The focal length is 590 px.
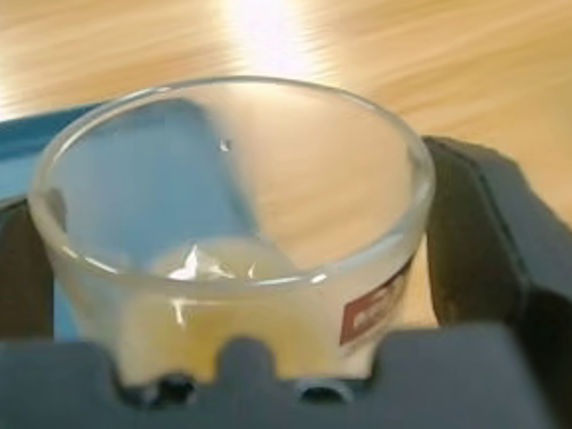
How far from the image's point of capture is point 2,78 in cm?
30.4

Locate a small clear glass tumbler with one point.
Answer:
(233,213)

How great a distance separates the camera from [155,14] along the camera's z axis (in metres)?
0.34

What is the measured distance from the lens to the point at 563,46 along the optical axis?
0.33 metres

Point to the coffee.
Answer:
(209, 283)

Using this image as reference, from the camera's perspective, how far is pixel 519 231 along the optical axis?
0.287 feet

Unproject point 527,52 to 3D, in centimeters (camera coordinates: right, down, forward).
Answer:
(12.7, -8.6, 33.0)

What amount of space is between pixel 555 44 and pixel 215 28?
0.18m

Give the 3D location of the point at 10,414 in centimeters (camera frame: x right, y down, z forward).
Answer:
(-2.4, 1.8, 5.0)

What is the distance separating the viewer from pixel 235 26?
334 millimetres

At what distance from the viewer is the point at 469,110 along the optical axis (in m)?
0.30

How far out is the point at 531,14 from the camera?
347mm

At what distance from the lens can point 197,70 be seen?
31.3 cm

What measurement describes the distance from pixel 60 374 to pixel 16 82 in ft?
0.95
